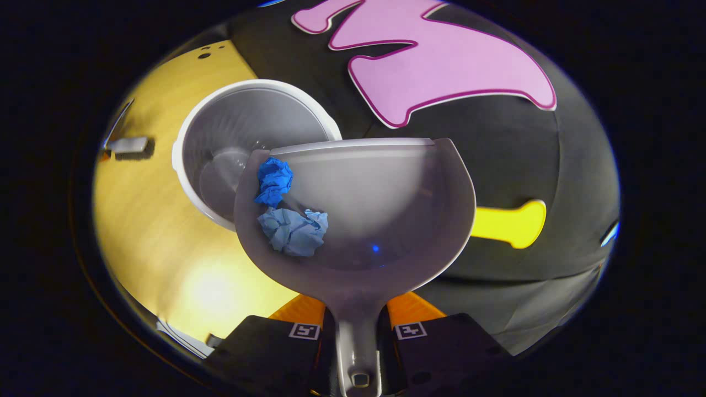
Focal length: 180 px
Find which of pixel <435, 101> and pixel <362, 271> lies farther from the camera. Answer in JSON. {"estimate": "pixel <435, 101>"}
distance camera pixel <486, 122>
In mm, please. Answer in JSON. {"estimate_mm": 177}
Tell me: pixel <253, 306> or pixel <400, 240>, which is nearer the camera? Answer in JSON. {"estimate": "pixel <400, 240>"}
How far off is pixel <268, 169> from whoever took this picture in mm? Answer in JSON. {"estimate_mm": 153}
